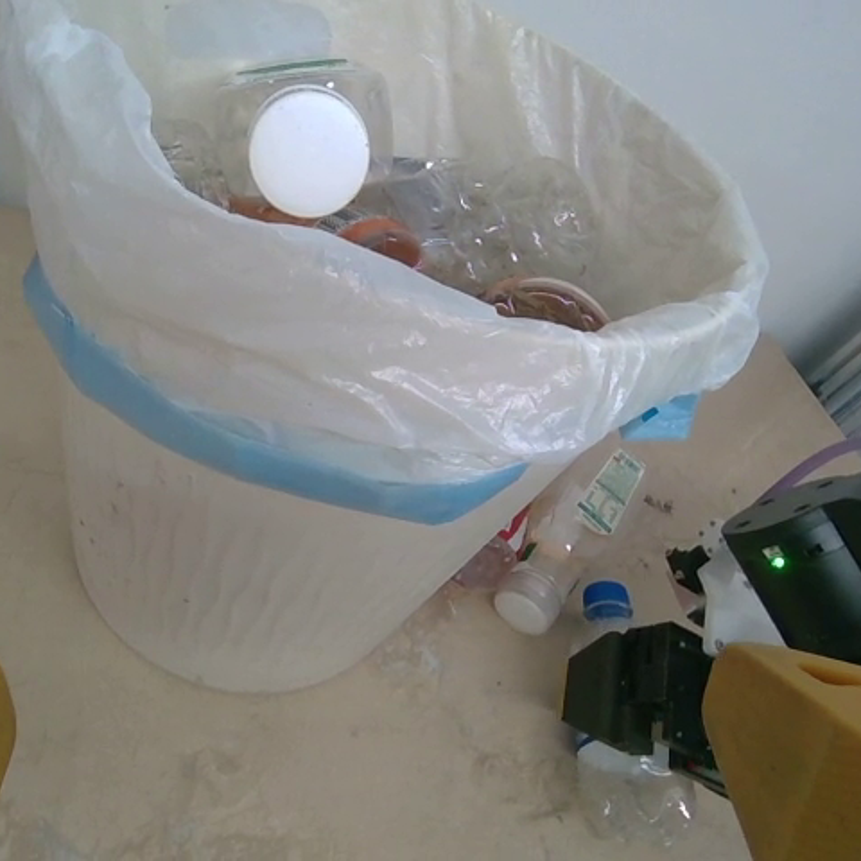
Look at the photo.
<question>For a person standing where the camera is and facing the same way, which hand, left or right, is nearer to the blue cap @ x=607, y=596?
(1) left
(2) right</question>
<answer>(2) right</answer>
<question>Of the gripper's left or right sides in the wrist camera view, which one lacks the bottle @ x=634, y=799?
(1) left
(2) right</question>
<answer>(1) left</answer>
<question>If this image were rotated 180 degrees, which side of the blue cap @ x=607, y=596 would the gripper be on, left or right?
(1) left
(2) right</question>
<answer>(2) right</answer>
